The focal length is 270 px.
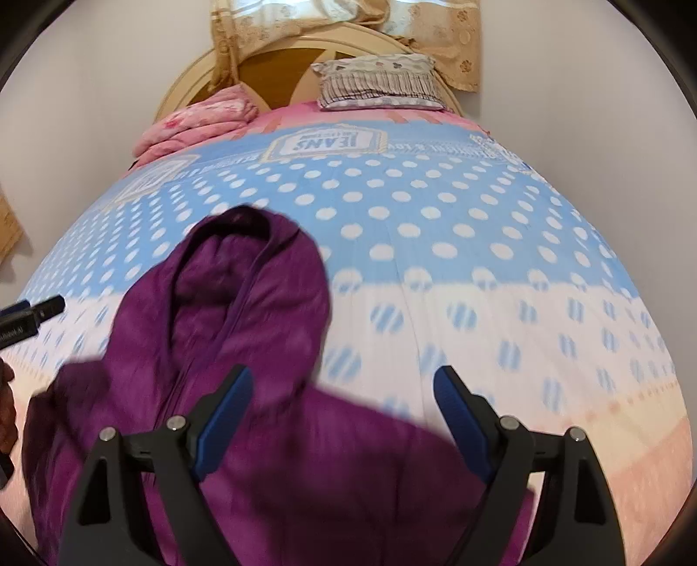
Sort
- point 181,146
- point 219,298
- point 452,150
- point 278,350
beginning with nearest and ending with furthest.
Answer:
point 278,350 < point 219,298 < point 452,150 < point 181,146

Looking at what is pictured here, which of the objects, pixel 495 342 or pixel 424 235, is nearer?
pixel 495 342

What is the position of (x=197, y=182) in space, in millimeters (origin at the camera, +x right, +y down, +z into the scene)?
(-318, -255, 497)

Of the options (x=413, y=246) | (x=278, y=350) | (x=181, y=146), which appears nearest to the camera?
(x=278, y=350)

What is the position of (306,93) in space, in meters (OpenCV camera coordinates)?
(-0.178, -1.049, 1.081)

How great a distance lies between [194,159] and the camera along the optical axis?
0.666 metres

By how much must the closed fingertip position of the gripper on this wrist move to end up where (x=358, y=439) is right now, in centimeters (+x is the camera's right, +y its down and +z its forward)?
(1.0, 5.0, 1.8)

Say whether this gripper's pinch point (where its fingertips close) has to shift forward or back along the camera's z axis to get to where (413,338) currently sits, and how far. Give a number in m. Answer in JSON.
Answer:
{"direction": "forward", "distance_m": 0.083}

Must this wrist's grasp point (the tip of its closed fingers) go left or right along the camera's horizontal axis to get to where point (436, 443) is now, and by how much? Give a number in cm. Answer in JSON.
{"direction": "right", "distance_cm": 5.8}

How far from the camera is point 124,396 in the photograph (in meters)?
0.162

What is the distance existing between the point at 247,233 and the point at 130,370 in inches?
6.78

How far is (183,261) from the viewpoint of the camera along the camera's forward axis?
0.766 ft

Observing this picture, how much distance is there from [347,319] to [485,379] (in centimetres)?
12.6

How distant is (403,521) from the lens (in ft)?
0.348

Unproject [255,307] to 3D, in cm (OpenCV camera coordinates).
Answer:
(-6.9, 0.9, 21.0)

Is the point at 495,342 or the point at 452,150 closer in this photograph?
the point at 495,342

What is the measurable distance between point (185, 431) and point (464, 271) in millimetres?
269

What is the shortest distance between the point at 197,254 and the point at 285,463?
7.92 inches

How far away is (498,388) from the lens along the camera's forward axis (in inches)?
6.78

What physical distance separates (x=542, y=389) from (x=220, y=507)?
0.250 metres

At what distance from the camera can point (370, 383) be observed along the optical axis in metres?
0.191

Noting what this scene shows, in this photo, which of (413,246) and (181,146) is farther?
(181,146)

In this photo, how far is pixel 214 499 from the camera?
0.119m

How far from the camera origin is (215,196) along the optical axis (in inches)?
16.83

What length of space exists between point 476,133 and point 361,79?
1.928 ft

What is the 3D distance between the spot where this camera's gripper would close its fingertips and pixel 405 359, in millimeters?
88

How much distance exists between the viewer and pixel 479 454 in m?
0.062
